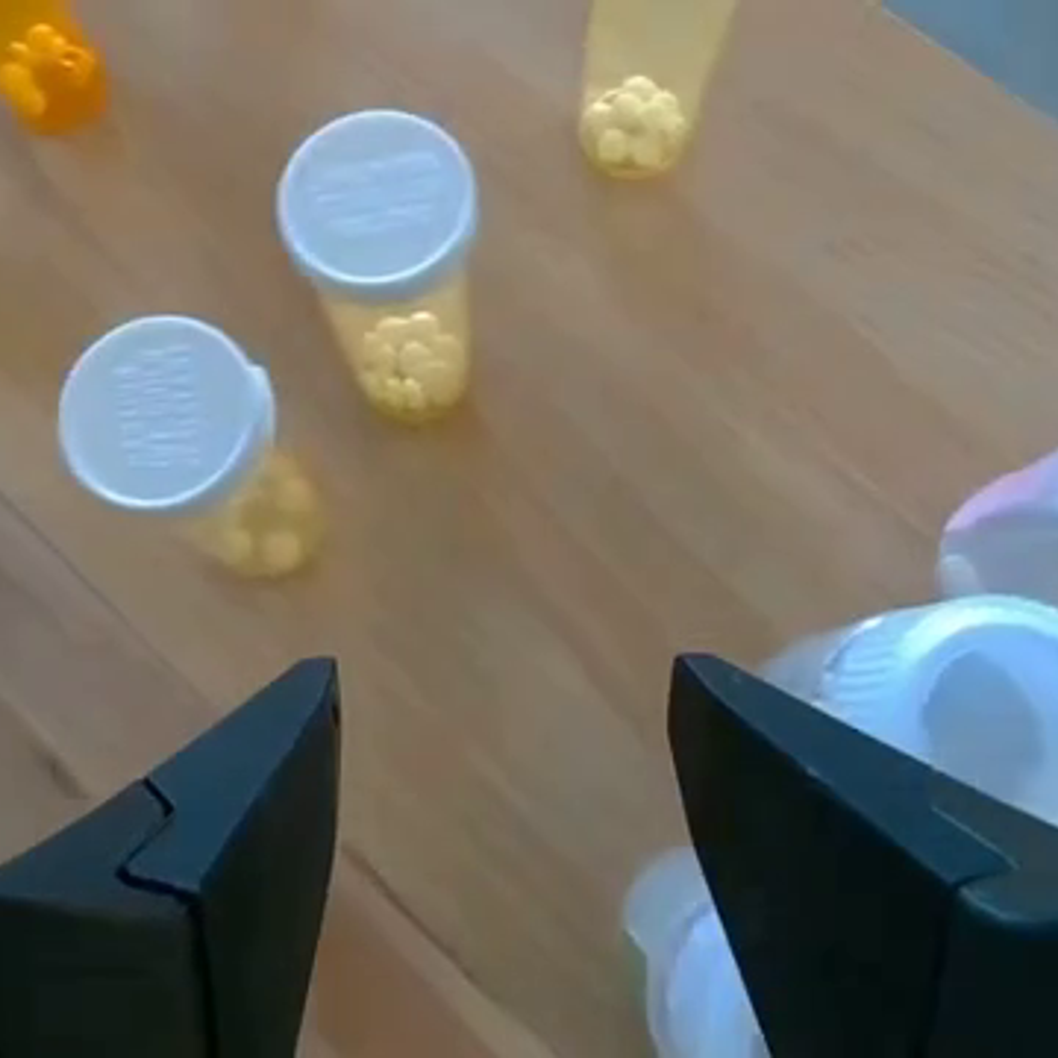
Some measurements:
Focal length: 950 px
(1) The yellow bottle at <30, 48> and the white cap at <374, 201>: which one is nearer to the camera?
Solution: The white cap is closer to the camera.
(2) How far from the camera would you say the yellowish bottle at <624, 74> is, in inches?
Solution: 6.6 inches or so.
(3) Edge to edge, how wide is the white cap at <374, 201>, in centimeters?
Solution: Roughly 2.6 centimeters.
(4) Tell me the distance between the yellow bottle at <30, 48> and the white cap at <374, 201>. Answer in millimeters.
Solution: Best guess: 107 millimeters.
